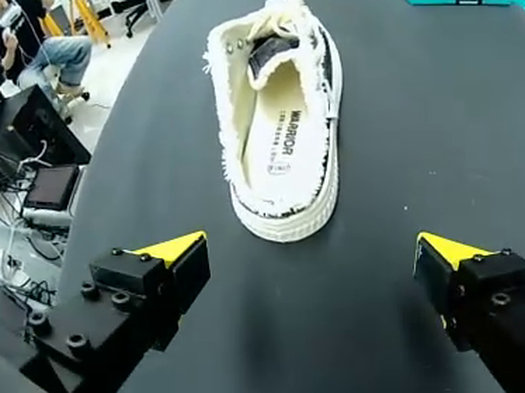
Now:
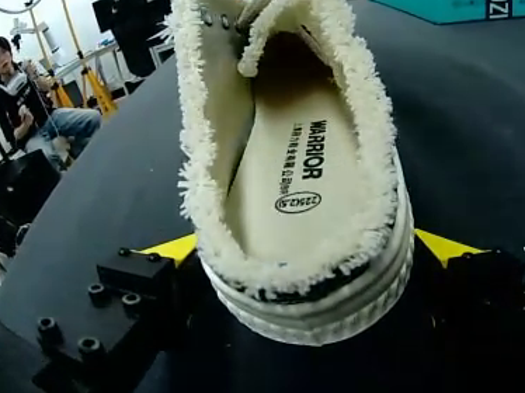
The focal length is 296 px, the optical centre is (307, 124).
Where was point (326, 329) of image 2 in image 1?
[286, 233]
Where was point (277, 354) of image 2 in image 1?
[269, 243]
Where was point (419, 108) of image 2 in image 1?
[367, 97]
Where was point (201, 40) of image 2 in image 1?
[228, 72]
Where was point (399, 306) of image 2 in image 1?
[327, 224]
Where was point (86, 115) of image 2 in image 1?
[77, 43]
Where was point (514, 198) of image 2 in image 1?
[407, 176]
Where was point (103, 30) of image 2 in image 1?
out of view
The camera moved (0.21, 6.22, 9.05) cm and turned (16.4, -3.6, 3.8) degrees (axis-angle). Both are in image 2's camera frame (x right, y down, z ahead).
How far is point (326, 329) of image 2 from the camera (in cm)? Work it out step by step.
Match in image 1: (286, 233)
Lens distortion: too large to triangulate
Estimated depth: about 6.7 cm
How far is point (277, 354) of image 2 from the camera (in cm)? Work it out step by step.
Match in image 1: (269, 243)
Lens distortion: too large to triangulate
Estimated depth: about 7.6 cm
